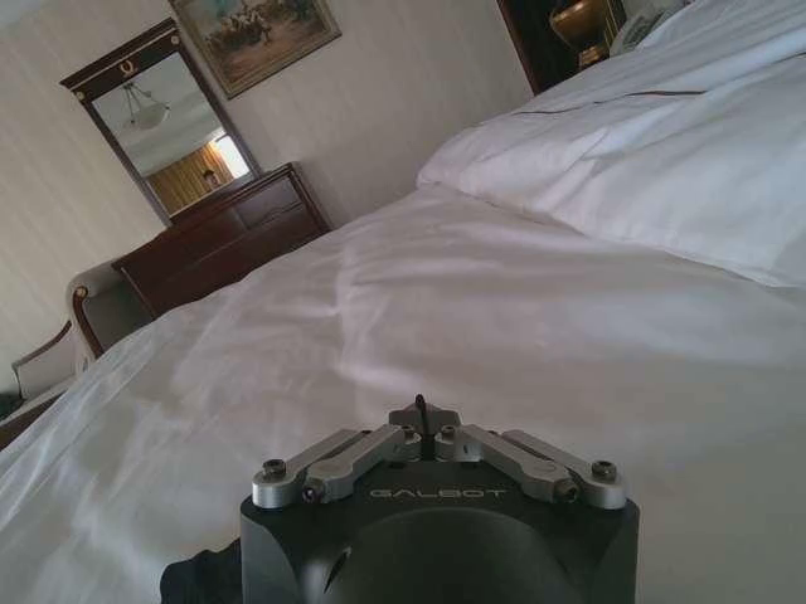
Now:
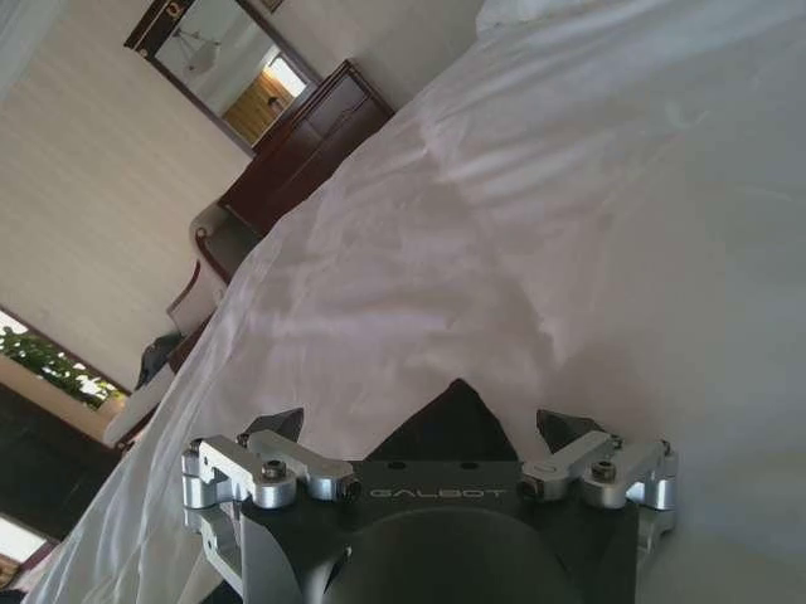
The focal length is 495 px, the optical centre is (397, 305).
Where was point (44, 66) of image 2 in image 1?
out of view
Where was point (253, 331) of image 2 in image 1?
[56, 494]
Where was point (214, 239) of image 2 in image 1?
[95, 303]
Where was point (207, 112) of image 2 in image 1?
[131, 170]
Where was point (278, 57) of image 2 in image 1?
[227, 136]
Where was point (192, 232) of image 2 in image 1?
[71, 288]
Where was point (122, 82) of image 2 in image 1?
[46, 116]
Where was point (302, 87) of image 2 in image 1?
[244, 170]
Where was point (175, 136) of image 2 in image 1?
[88, 184]
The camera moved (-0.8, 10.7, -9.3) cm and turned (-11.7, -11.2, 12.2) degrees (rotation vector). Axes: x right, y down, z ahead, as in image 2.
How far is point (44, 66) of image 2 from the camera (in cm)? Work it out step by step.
Match in image 1: out of view, so can't triangulate
Estimated depth ≈ 313.6 cm
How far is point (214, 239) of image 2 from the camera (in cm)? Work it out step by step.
Match in image 1: (95, 303)
Lens distortion: small
Corrected for the turn = (95, 303) rotated by (11.7, 11.2, -12.2) degrees = (208, 255)
Shift in y = 255 − 239 = 16 px
Pixels from centre = 255 − 305 = -50 px
Depth = (focal length × move down − pixels from centre × move ahead) / shift = (495 × 10.7 − (-50) × (-9.3)) / 16 = (5296.5 − 465) / 16 = 4831.5 / 16 = 302.0 cm
